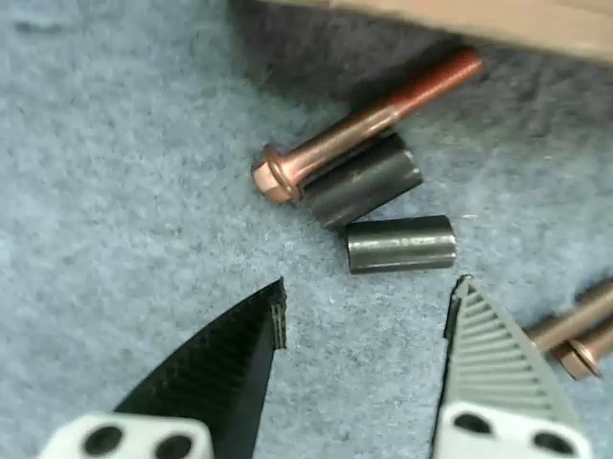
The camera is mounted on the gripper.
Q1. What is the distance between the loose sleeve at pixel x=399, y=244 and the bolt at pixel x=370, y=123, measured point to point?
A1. Close to 40 millimetres.

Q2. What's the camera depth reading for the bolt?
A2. Roughly 129 millimetres.

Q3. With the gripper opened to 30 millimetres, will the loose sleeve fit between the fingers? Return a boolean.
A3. True

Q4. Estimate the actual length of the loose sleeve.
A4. Best guess, 34 millimetres.

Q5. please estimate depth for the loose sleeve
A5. Around 141 millimetres.

